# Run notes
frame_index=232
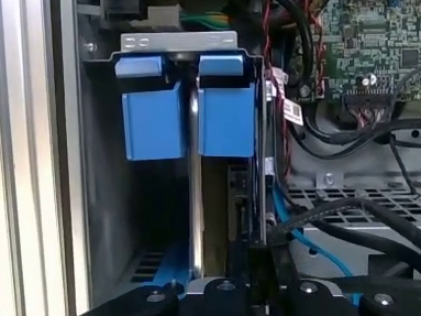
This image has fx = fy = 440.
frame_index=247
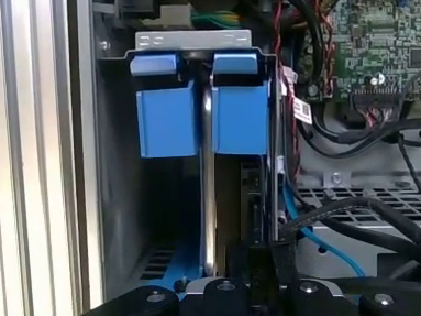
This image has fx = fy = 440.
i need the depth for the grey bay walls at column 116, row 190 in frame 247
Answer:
0.192 m.
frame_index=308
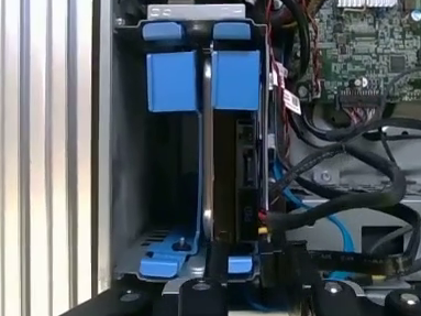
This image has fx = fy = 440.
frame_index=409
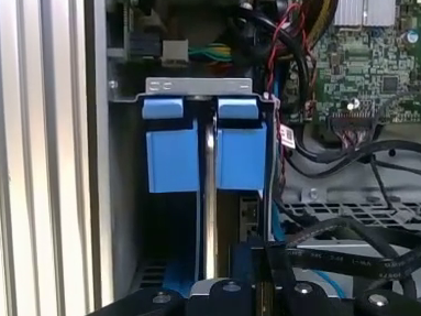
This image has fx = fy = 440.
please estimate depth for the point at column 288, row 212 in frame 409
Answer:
0.305 m.
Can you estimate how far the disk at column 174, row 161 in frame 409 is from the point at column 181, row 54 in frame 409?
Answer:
0.070 m.
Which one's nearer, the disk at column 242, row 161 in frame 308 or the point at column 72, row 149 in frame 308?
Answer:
The disk at column 242, row 161 in frame 308.
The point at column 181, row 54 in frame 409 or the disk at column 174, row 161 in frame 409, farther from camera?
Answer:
The point at column 181, row 54 in frame 409.
